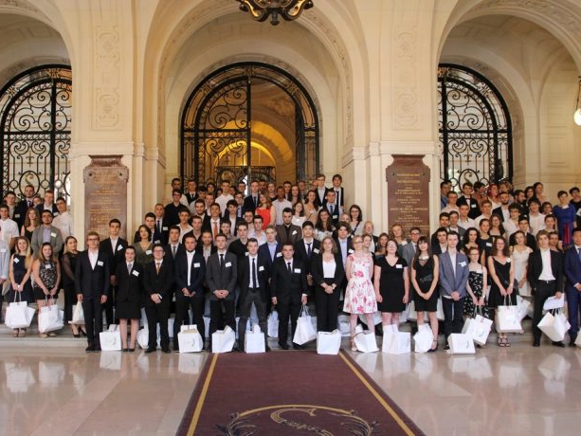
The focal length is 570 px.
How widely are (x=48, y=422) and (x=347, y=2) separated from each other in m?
8.26

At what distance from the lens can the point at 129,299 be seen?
712 cm

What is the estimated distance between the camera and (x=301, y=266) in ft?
24.2

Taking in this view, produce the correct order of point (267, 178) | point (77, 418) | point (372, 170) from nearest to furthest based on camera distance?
point (77, 418), point (372, 170), point (267, 178)

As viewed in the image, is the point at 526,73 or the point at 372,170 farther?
the point at 526,73

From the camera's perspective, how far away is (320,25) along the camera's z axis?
10.6 meters

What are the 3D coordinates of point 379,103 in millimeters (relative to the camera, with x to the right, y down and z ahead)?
(1508, -1935, 9755)

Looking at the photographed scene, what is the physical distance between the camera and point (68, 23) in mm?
9397

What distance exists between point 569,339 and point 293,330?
3705 mm

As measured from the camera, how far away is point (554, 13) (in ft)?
35.7

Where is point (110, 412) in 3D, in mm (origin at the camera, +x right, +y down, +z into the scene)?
(-1450, 1568, 4586)

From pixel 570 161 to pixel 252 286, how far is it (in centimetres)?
949

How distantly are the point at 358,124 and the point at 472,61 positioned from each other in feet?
16.9

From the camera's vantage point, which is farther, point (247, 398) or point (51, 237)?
point (51, 237)

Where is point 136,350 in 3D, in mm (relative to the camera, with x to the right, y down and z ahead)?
(-1940, 1661, 7161)

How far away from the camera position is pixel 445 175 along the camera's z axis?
45.1 ft

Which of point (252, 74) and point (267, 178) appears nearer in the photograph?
point (252, 74)

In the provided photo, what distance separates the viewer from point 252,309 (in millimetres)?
7885

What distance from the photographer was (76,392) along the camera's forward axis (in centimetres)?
516

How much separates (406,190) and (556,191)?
550 centimetres

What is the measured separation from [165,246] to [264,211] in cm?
189

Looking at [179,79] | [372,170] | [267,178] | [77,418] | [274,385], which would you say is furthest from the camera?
[267,178]

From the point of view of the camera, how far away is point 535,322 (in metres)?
7.57
